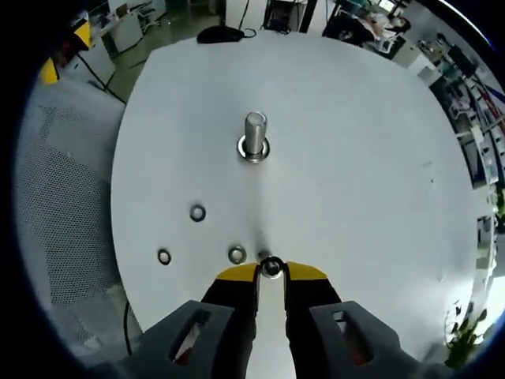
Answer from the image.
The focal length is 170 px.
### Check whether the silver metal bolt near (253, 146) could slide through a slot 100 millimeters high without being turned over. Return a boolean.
true

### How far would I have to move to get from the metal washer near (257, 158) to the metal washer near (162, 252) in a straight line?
approximately 149 millimeters

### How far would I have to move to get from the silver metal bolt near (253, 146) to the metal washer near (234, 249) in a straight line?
approximately 105 millimeters

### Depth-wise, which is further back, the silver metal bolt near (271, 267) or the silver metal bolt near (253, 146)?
the silver metal bolt near (253, 146)

